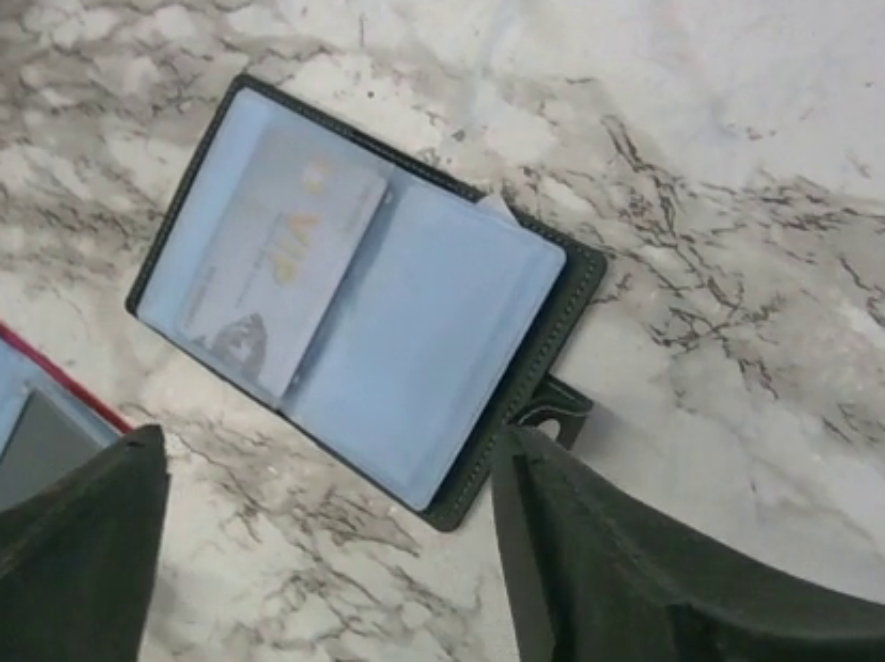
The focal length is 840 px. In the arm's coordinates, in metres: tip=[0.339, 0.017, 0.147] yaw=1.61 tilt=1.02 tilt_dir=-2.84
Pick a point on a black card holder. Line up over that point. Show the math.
Black card holder: pixel (529, 396)
Going straight down, the gripper lands at: (519, 431)
Offset right in the image: about 0.005 m
Offset up in the image: about 0.011 m
Image right, in the arm's axes = (cos(yaw), sin(yaw)) = (cos(1.61), sin(1.61)) = (-0.039, 0.999)
Image up, in the arm's axes = (-sin(yaw), cos(yaw)) = (-0.999, -0.039)
Move = offset right * image right + offset up * image up = 0.005 * (-0.039, 0.999) + 0.011 * (-0.999, -0.039) = (-0.011, 0.005) m
New position = tip + move = (0.339, 0.017) + (-0.011, 0.005) = (0.328, 0.022) m
Distance to move = sqrt((-0.011)^2 + 0.005^2) = 0.012 m
Lined up to begin with (within 0.02 m)? 0.012 < 0.02, so yes
